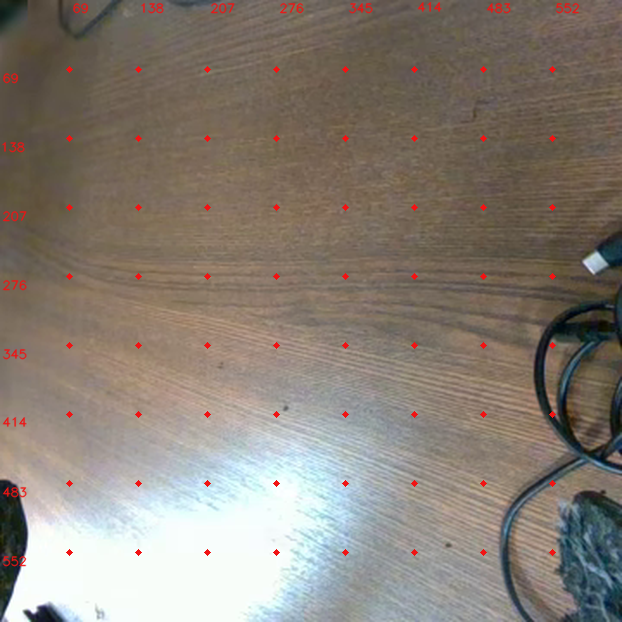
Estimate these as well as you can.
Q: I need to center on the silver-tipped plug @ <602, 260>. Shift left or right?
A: Right, I think.
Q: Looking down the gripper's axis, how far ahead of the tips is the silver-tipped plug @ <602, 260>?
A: 13.6 cm ahead.
